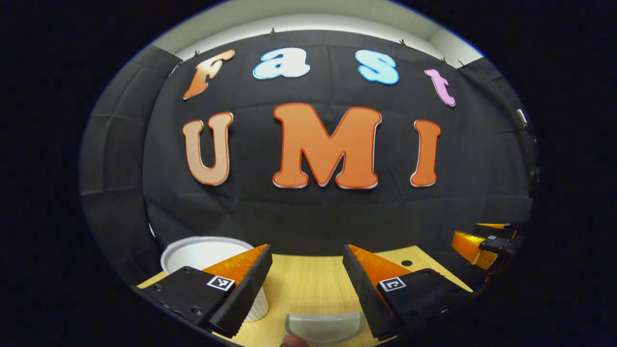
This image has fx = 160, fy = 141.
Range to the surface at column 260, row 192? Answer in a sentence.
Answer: Along the camera's viewing axis, the surface at column 260, row 192 is 33.0 centimetres out.
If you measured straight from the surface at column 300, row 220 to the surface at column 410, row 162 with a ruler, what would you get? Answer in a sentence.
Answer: The actual distance between the surface at column 300, row 220 and the surface at column 410, row 162 is close to 30.5 centimetres.
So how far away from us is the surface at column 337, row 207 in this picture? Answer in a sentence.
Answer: The z-distance from the camera to the surface at column 337, row 207 is 33.0 centimetres.
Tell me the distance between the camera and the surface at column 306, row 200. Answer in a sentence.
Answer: The surface at column 306, row 200 appears at a camera distance of 32.8 centimetres.
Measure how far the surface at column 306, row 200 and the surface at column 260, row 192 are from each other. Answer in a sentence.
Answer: A straight line from the surface at column 306, row 200 to the surface at column 260, row 192 would be 10.4 centimetres long.
